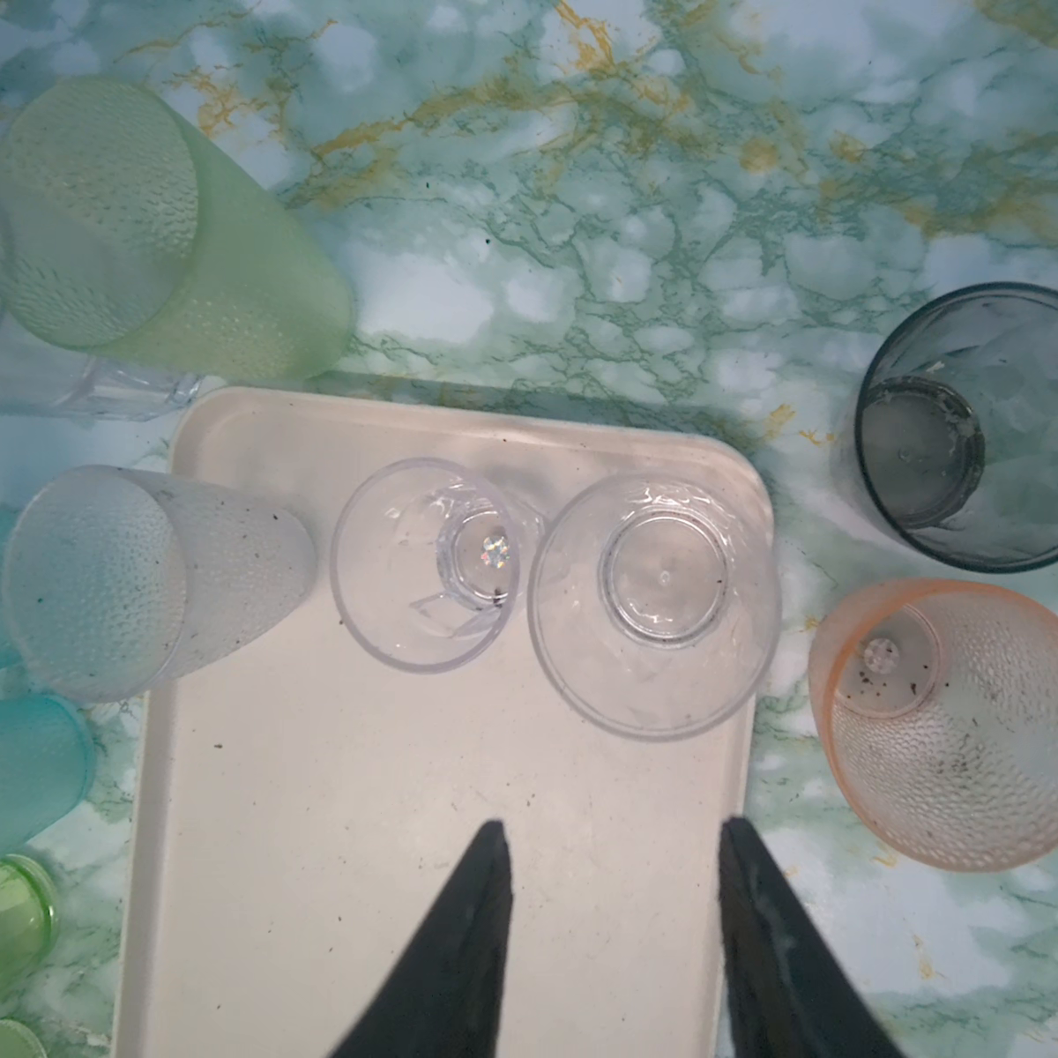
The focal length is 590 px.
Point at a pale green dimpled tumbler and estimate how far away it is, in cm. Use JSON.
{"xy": [155, 200], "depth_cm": 17.7}
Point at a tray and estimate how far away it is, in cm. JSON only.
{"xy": [326, 769], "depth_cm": 27.0}
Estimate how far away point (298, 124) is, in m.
0.275
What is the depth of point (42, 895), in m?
0.292
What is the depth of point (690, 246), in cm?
24.9
